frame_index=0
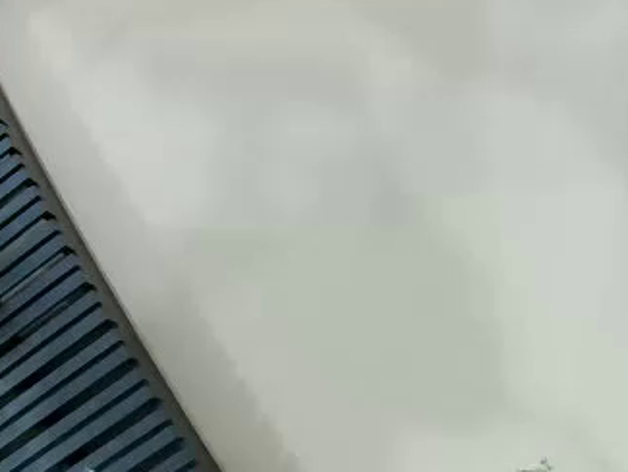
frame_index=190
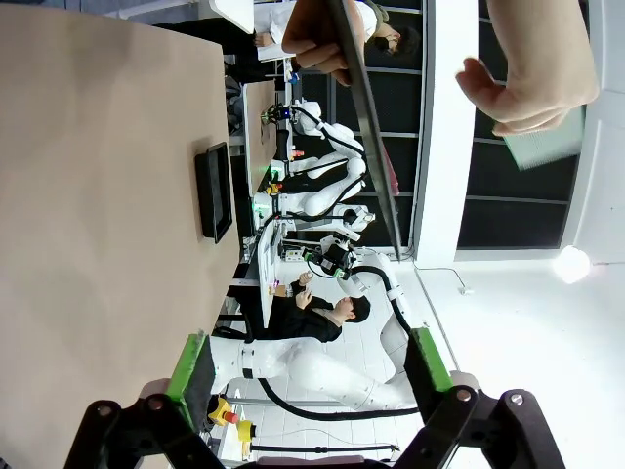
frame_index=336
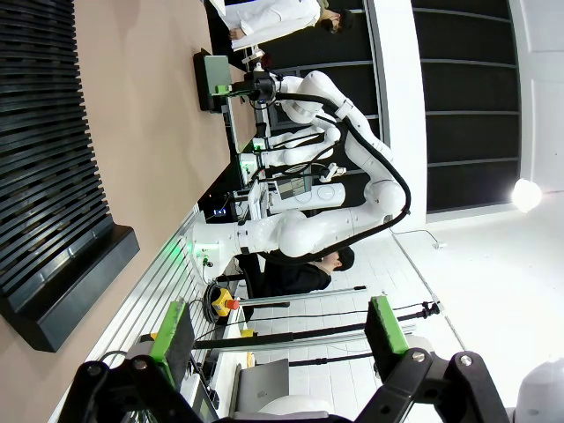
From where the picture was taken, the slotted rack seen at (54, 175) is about 23.6 centimetres away.
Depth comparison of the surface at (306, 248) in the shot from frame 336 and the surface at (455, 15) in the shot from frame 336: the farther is the surface at (455, 15) in the shot from frame 336.
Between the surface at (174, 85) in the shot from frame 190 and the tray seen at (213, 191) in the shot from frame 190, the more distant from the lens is the tray seen at (213, 191) in the shot from frame 190.
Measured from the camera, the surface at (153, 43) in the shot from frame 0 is 27.9 centimetres away.
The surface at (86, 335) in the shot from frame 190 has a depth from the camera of 29.1 centimetres.
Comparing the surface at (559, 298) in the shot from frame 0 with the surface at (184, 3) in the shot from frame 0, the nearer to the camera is the surface at (559, 298) in the shot from frame 0.
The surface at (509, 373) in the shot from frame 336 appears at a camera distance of 218.9 centimetres.
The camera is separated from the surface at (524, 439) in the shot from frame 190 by 7.8 centimetres.
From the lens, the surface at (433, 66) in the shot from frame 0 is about 26.5 centimetres away.
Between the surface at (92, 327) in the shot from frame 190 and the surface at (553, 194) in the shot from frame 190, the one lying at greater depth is the surface at (553, 194) in the shot from frame 190.
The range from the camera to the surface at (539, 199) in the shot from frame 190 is 490.6 centimetres.
